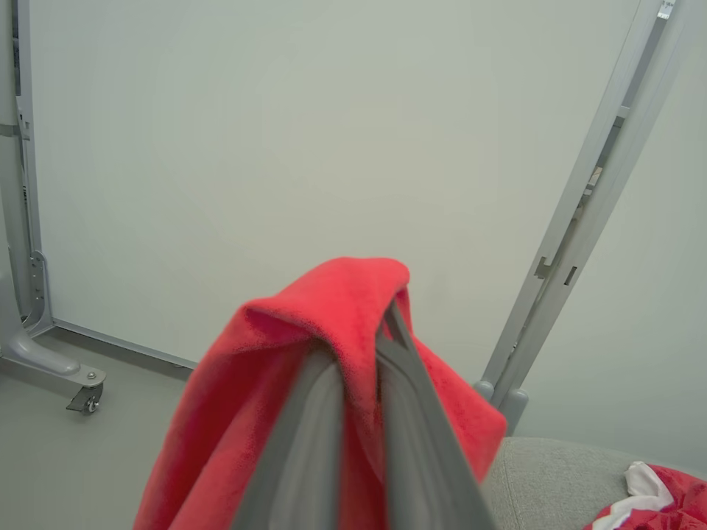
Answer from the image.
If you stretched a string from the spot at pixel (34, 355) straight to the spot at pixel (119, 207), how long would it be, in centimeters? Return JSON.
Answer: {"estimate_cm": 33.5}
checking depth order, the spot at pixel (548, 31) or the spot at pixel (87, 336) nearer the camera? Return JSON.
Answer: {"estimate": "spot at pixel (548, 31)"}
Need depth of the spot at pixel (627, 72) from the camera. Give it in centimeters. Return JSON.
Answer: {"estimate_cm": 51.1}
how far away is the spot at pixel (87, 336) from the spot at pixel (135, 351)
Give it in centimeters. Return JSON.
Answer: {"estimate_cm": 19.6}
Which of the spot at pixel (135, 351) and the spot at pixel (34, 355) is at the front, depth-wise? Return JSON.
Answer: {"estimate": "spot at pixel (34, 355)"}
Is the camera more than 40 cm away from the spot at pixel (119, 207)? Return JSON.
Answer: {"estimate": true}
